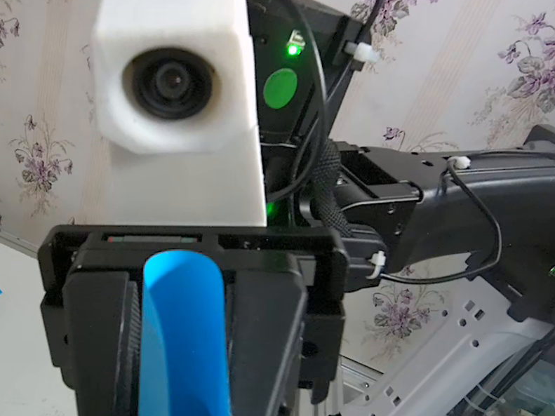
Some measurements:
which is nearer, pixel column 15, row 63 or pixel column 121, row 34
pixel column 121, row 34
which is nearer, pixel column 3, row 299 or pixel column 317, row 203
pixel column 317, row 203
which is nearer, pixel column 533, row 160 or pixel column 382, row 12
pixel column 533, row 160
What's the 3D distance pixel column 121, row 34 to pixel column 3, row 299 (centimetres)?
67.7
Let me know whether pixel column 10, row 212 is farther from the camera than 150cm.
no
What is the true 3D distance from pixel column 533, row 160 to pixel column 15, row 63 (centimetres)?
72.7
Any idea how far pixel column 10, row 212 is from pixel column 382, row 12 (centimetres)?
70.0
